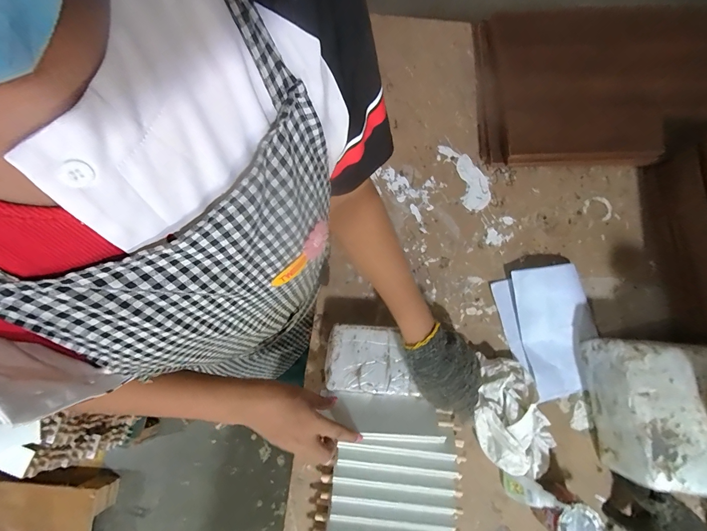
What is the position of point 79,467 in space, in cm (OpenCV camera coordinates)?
(-111.8, 82.4, 132.3)

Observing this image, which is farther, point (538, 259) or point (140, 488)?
point (140, 488)

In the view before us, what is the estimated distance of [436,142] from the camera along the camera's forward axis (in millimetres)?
650

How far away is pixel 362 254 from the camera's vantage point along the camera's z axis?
447 millimetres

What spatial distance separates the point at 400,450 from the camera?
488 millimetres

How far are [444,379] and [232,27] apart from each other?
420 millimetres

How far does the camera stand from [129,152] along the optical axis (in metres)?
0.17

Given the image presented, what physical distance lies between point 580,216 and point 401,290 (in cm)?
41.9

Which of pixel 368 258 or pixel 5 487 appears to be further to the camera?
pixel 5 487

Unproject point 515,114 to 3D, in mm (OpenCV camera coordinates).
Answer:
(315, -294, 633)

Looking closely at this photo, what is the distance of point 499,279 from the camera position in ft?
1.90

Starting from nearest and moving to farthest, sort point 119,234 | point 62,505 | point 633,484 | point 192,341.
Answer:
point 119,234, point 192,341, point 633,484, point 62,505

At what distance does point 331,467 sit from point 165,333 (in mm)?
375

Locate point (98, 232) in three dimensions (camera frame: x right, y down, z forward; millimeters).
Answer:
(-138, -18, 176)

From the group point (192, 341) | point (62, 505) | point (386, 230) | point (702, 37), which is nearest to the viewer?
point (192, 341)

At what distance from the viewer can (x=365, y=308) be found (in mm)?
571

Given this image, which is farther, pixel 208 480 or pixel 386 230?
pixel 208 480

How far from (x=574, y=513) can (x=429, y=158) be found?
60.4cm

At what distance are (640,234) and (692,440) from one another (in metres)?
0.34

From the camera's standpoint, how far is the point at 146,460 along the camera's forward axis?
1314 mm

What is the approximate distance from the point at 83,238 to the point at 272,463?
139.3cm

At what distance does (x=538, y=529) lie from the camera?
50.5 cm

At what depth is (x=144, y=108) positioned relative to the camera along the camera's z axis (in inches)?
6.37
